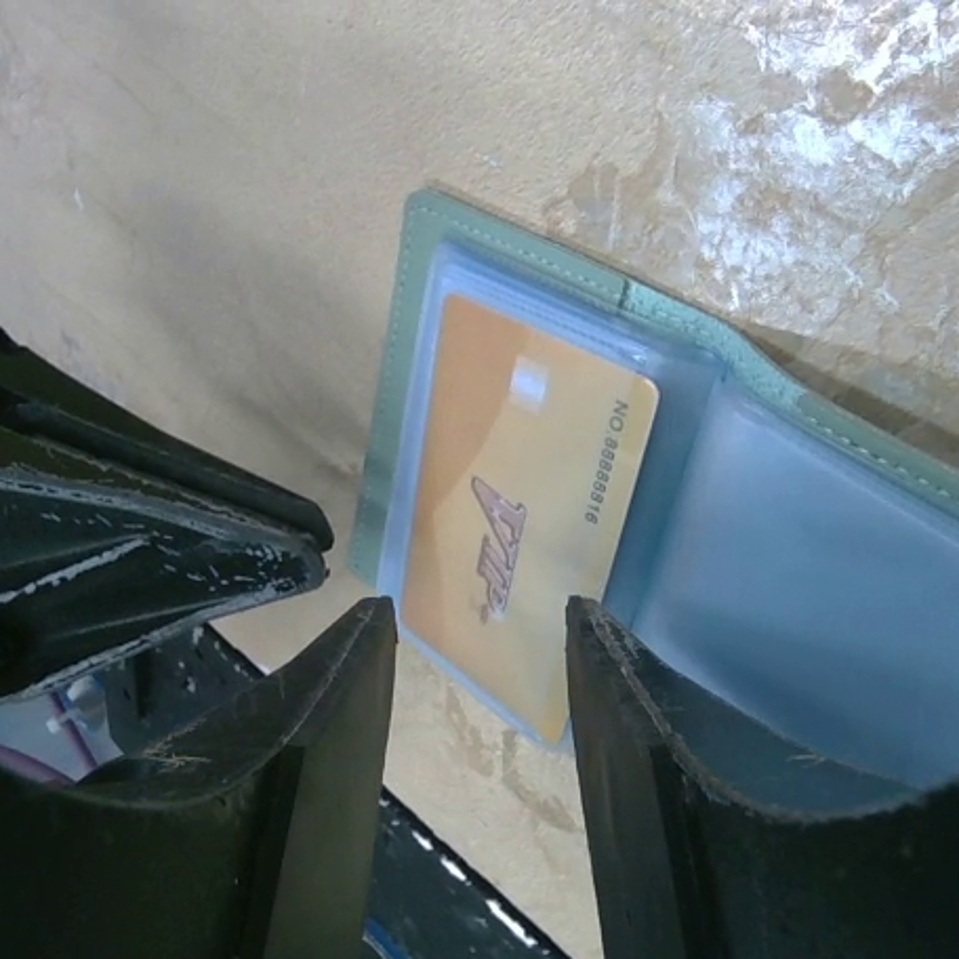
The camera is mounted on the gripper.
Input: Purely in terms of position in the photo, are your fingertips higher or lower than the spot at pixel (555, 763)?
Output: higher
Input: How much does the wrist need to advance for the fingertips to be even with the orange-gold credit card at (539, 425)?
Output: ~0.033 m
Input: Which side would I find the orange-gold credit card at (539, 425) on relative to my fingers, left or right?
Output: right
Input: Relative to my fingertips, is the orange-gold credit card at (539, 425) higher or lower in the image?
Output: higher
